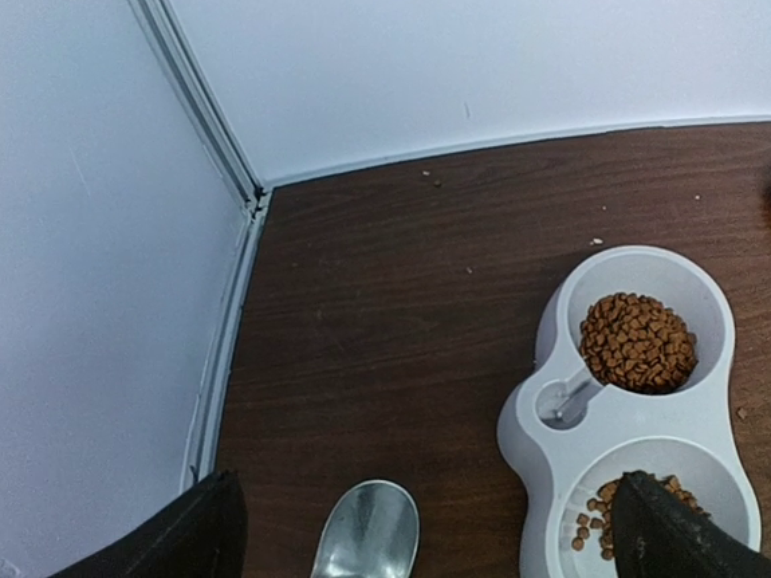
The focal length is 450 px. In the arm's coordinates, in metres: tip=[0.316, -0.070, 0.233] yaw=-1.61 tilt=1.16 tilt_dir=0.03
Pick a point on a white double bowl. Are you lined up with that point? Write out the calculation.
White double bowl: pixel (571, 433)
Spot straight below the gripper: (482, 566)
Offset right in the image: about 0.061 m
Offset up in the image: about 0.072 m
Image right, in the arm's axes = (cos(yaw), sin(yaw)) = (cos(-1.61), sin(-1.61)) = (-0.039, -0.999)
Image up, in the arm's axes = (-sin(yaw), cos(yaw)) = (0.999, -0.039)
Move = offset right * image right + offset up * image up = 0.061 * (-0.039, -0.999) + 0.072 * (0.999, -0.039) = (0.070, -0.064) m
Target = tip + move = (0.316, -0.070) + (0.070, -0.064) = (0.386, -0.134) m
Distance to move = sqrt(0.070^2 + (-0.064)^2) = 0.095 m
Lined up (within 0.02 m)? 0.095 >= 0.02, so no
